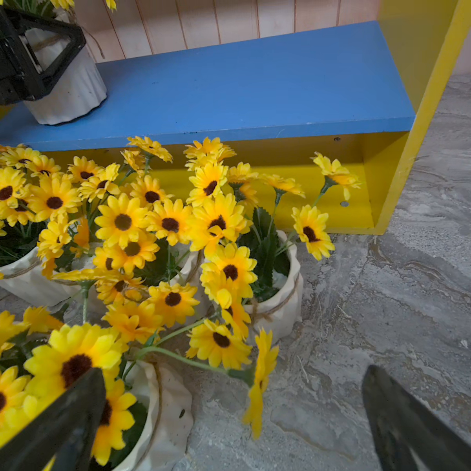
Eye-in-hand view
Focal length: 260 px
Do you know how far the fingertips are from the white pot at x=70, y=97?
35.1 cm

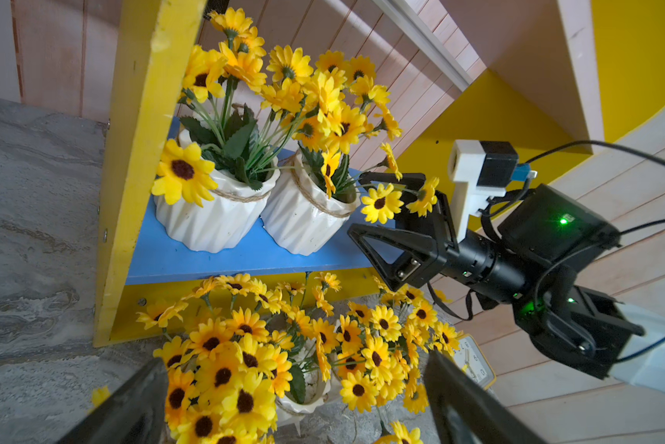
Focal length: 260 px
Do you know how far the fingertips are from the pot at x=305, y=398?
22.8 cm

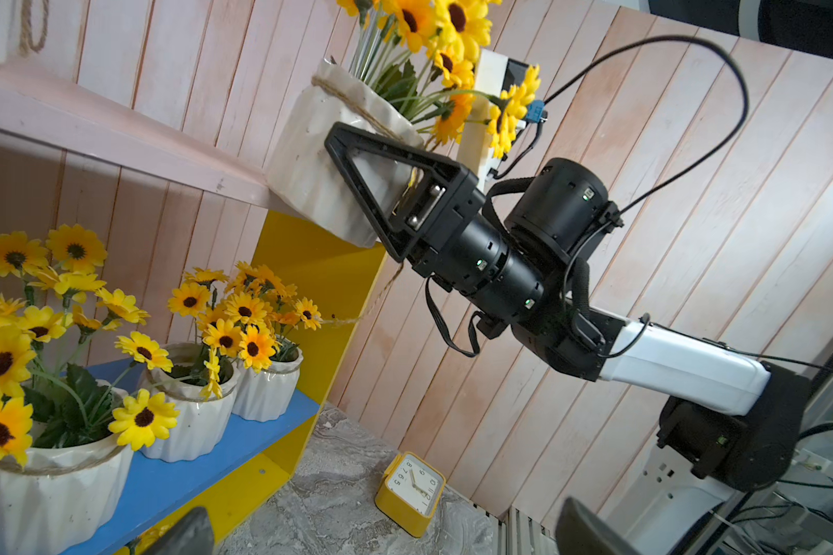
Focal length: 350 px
Do you know how far the fingertips are from the tilted pot at x=305, y=179?
17.5 cm

